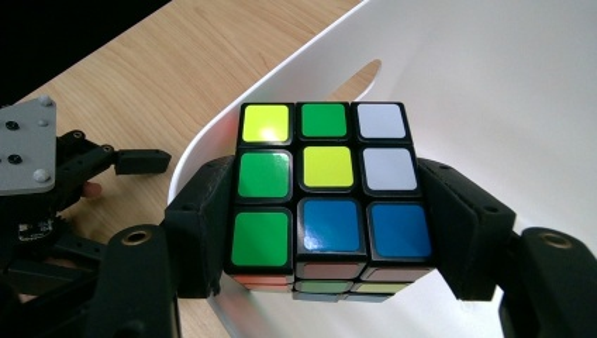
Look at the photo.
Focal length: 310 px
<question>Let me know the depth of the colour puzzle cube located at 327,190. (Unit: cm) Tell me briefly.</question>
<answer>The depth is 8.9 cm.</answer>
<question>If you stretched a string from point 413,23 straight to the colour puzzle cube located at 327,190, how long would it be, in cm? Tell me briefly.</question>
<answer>It's about 11.7 cm.</answer>
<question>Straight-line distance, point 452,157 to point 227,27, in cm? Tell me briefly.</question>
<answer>27.0 cm or so.</answer>
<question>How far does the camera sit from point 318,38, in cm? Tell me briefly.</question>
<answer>I'd estimate 11.8 cm.</answer>
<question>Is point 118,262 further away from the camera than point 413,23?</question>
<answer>No</answer>
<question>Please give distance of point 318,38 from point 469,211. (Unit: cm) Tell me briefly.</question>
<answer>Around 8.4 cm, point to point.</answer>
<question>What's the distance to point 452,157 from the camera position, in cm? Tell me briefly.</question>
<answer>About 22.5 cm.</answer>
